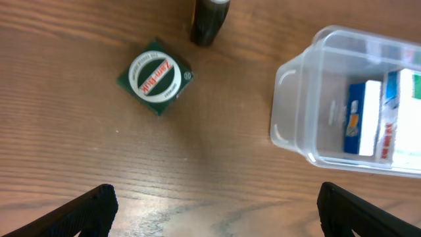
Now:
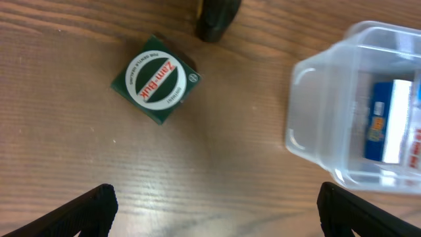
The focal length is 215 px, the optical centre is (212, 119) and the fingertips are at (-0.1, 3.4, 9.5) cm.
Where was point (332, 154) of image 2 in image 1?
[305, 139]
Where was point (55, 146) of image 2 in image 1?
[64, 134]
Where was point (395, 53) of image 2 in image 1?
[360, 57]
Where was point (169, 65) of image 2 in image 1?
[166, 64]
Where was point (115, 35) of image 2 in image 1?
[121, 39]
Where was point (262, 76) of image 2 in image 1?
[249, 77]
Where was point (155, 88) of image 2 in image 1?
[154, 84]
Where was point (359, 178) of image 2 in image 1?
[332, 161]
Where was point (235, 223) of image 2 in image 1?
[225, 210]
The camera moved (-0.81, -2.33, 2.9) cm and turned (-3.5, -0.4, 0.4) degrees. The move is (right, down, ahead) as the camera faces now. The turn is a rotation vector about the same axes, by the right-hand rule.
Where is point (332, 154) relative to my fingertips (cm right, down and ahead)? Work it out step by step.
Same point in image 1: (305, 139)
Lens distortion: small
Without the rotation = (305, 139) rotated by (3.5, 0.4, -0.4) degrees = (307, 125)
Parallax in y = 125 - 154 = -29 px
Pixels from centre = 125 - 119 = 6 px
Depth = (focal length * move down - pixels from centre * move ahead) / parallax = (215 * (-2.33) - 6 * 2.9) / (-29) = (-500.95 - 17.4) / (-29) = -518.35 / (-29) = 17.9 cm
Right of the camera = (x - centre x) * depth / focal length = (332 - 212) * 17.9 / 215 = 10.0 cm
Down from the camera = (y - centre y) * depth / focal length = (154 - 119) * 17.9 / 215 = 2.9 cm
Offset = (right, down, depth) - fingertips = (10.0, 2.9, 17.9) - (-0.1, 3.4, 9.5) = (10.1, -0.5, 8.4) cm
If I closed now, would that point be between the fingertips? no
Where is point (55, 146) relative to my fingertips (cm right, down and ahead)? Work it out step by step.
Same point in image 1: (64, 134)
Lens distortion: small
Without the rotation = (64, 134) rotated by (3.5, 0.4, -0.4) degrees = (67, 122)
Parallax in y = 122 - 146 = -24 px
Pixels from centre = 122 - 119 = 3 px
Depth = (focal length * move down - pixels from centre * move ahead) / parallax = (215 * (-2.33) - 3 * 2.9) / (-24) = (-500.95 - 8.7) / (-24) = -509.65 / (-24) = 21.2 cm
Right of the camera ≈ -15.7 cm
Down from the camera ≈ 2.7 cm
Offset = (right, down, depth) - fingertips = (-15.7, 2.7, 21.2) - (-0.1, 3.4, 9.5) = (-15.6, -0.7, 11.7) cm
If I closed now, would that point be between the fingertips? no
